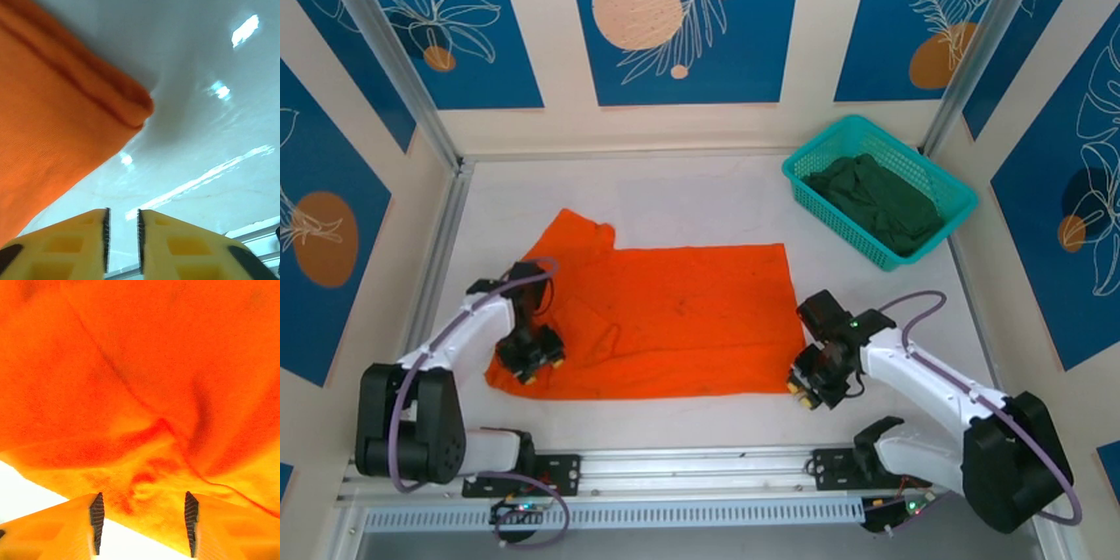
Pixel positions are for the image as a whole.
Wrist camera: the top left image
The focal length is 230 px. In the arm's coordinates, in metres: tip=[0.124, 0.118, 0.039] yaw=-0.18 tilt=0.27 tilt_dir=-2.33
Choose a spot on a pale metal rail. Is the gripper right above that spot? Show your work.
Pale metal rail: pixel (266, 229)
Spot straight below the gripper: (133, 169)
Gap right in the picture ~ 0.078 m
Gap up in the picture ~ -0.041 m
Picture right, in the arm's axes = (cos(yaw), sin(yaw)) = (cos(-0.18), sin(-0.18)) = (0.984, -0.179)
Picture up, in the arm's axes = (-sin(yaw), cos(yaw)) = (0.179, 0.984)
Move = gap right * picture right + gap up * picture up = 0.078 * (0.984, -0.179) + (-0.041) * (0.179, 0.984) = (0.069, -0.054) m
Target = tip + move = (0.124, 0.118) + (0.069, -0.054) = (0.193, 0.064) m
Distance to move = sqrt(0.069**2 + (-0.054)**2) = 0.088 m
Lined up (within 0.02 m)? 0.088 >= 0.02, so no
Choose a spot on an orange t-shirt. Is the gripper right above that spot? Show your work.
Orange t-shirt: pixel (4, 143)
Spot straight below the gripper: (133, 169)
Gap right in the picture ~ -0.064 m
Gap up in the picture ~ 0.010 m
Picture right, in the arm's axes = (cos(yaw), sin(yaw)) = (cos(-0.18), sin(-0.18)) = (0.984, -0.179)
Picture up, in the arm's axes = (-sin(yaw), cos(yaw)) = (0.179, 0.984)
Move = gap right * picture right + gap up * picture up = -0.064 * (0.984, -0.179) + 0.010 * (0.179, 0.984) = (-0.061, 0.021) m
Target = tip + move = (0.124, 0.118) + (-0.061, 0.021) = (0.063, 0.139) m
Distance to move = sqrt((-0.061)**2 + 0.021**2) = 0.065 m
Lined up (within 0.02 m)? 0.065 >= 0.02, so no
